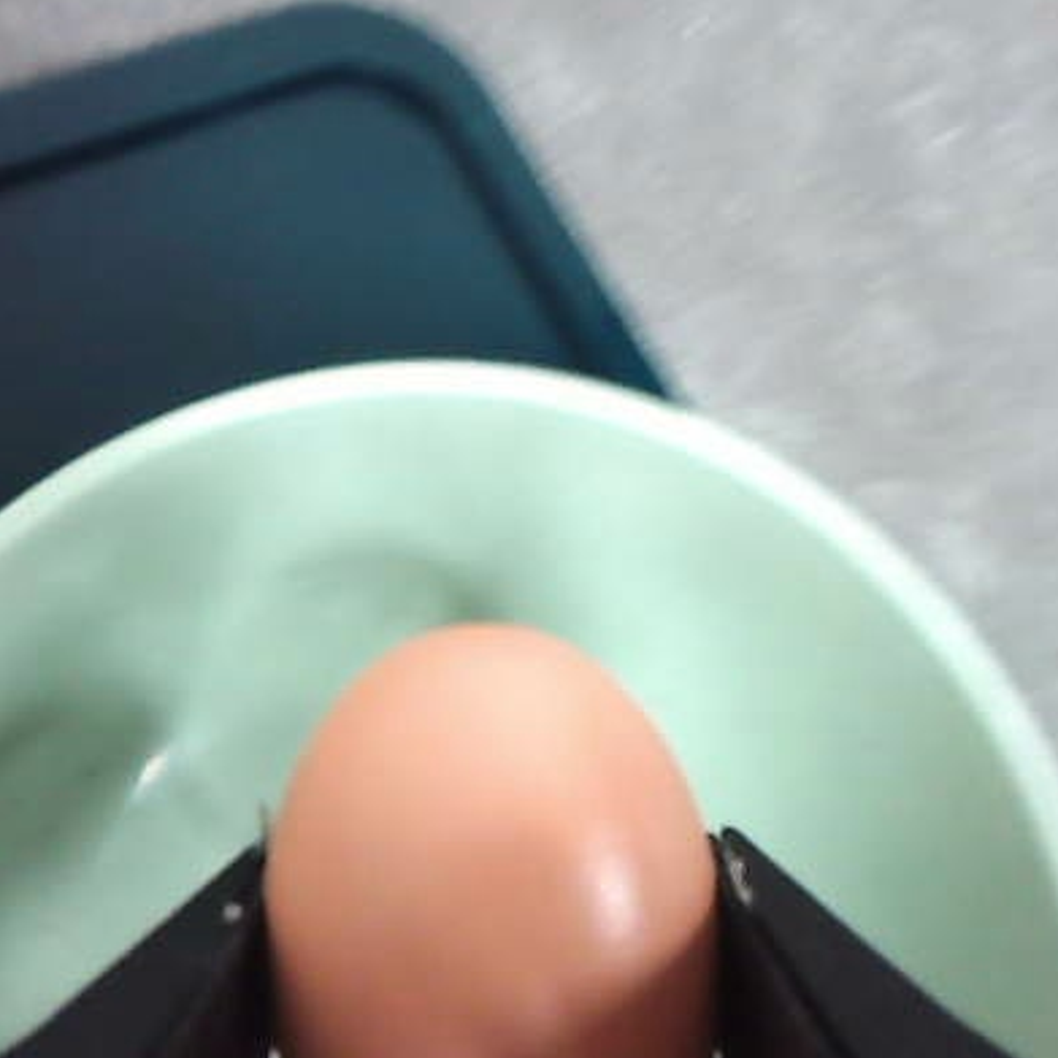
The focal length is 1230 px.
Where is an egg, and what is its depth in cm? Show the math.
Position in the image: (491, 918)
Endpoints: (271, 928), (713, 928)
Size in pixels = 713 - 271 = 442 px
Physical size ~ 3.8 cm
Distance = focal length * physical size / size in pixels = 1230 * 3.8 / 442 = 10.6 cm
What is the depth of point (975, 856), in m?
0.143
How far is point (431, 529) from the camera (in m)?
0.151
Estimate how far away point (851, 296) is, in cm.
23.1
